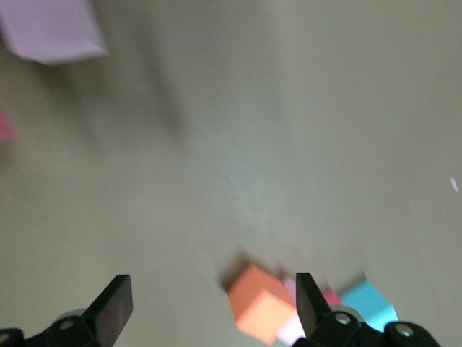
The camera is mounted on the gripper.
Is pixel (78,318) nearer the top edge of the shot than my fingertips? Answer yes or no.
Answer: no
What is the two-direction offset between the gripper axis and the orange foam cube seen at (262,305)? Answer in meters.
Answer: right 0.050 m and down 0.126 m
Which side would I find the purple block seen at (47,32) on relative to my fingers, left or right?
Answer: left
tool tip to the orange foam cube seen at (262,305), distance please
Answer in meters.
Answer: 0.219 m
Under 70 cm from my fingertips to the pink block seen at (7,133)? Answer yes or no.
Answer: yes
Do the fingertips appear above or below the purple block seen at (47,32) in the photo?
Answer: below
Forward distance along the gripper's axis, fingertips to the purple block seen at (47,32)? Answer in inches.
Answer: 2.8 in
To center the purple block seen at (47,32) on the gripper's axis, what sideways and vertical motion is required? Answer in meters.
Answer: left 0.132 m and up 0.163 m
